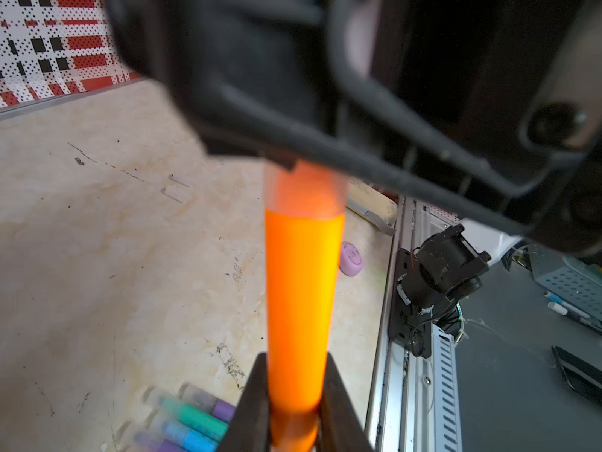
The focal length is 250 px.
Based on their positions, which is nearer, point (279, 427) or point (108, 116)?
point (279, 427)

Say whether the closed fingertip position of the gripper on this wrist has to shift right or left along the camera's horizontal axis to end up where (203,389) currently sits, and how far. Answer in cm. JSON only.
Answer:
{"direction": "left", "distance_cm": 10.3}

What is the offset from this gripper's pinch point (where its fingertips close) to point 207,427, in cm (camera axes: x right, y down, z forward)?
(-9.0, 13.8, 15.5)

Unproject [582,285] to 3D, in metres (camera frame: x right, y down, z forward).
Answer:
(0.635, 0.126, 0.595)

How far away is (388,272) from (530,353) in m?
0.291

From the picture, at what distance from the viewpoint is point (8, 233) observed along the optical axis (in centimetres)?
30.3

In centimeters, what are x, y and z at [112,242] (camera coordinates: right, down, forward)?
(-26.1, 2.1, 34.2)

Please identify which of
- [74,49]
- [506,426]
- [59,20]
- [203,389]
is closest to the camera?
[203,389]

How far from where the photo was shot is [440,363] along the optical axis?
15.88 inches

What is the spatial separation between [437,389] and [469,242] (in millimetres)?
204

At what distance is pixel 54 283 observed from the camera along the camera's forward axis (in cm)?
28.8

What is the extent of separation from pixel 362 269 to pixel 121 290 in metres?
0.377

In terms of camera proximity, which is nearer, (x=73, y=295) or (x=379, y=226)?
(x=73, y=295)

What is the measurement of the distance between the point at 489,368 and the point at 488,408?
63mm

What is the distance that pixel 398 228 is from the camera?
0.596 meters

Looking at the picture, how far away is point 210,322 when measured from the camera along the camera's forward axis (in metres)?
0.323

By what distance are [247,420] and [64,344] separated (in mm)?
313

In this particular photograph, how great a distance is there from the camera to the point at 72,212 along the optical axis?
0.347 m

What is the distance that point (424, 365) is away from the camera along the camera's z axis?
0.392 meters

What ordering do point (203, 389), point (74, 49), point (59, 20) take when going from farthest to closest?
1. point (74, 49)
2. point (59, 20)
3. point (203, 389)

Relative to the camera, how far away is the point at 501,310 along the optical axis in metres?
0.535

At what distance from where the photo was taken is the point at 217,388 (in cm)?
28.2

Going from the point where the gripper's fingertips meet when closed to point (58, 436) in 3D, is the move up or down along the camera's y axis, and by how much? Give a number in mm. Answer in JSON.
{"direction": "down", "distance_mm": 125}

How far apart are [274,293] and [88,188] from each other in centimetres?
46.0

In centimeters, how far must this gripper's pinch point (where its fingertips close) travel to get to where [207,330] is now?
25.9

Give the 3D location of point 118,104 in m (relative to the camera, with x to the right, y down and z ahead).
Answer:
(-0.393, -0.245, 0.528)

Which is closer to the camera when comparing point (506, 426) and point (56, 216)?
point (56, 216)
